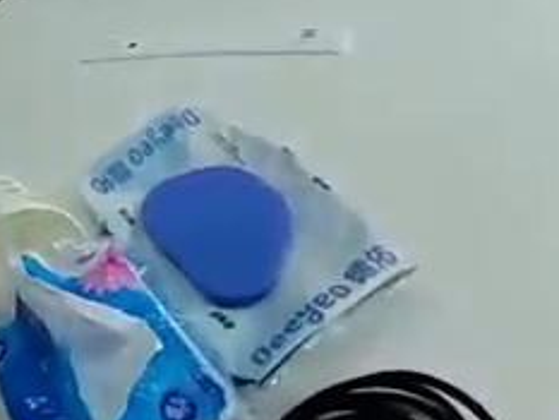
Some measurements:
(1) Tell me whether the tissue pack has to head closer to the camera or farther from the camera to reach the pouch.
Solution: farther
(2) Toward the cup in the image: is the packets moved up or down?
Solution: up
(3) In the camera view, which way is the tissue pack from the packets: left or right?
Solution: left
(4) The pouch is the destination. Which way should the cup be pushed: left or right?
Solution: right
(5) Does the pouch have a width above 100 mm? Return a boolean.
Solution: false
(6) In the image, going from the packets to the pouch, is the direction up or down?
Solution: up
